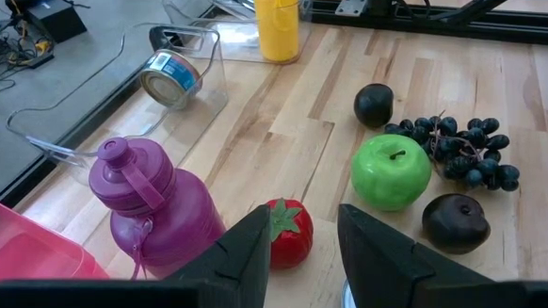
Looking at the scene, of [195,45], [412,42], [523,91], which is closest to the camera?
[523,91]

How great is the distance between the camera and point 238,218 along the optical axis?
354 millimetres

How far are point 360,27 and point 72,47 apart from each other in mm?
2816

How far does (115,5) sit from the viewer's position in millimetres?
3096

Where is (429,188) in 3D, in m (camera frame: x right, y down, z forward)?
(0.182, 0.041, 0.351)

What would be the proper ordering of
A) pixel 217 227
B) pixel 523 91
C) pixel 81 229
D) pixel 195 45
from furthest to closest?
pixel 195 45, pixel 523 91, pixel 81 229, pixel 217 227

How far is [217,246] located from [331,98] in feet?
1.420

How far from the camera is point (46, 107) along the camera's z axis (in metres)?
2.067

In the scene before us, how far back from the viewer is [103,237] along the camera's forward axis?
0.360 metres

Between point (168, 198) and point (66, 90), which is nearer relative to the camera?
point (168, 198)

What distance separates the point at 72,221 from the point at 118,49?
2516 mm

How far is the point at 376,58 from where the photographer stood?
533 millimetres

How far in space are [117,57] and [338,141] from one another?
2.487 meters

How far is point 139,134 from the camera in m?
0.473

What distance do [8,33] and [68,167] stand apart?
11.235ft

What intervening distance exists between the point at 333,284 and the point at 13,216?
0.348m

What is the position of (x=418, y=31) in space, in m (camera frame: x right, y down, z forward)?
(0.271, -0.230, 0.571)

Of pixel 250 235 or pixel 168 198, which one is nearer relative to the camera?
pixel 250 235

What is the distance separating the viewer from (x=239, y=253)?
0.068m

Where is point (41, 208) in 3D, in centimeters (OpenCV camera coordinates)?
(-30.4, 7.2, 39.8)

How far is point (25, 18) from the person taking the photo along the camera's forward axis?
278.3 cm

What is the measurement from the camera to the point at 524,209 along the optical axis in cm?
32.1

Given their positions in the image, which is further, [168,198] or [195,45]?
[195,45]
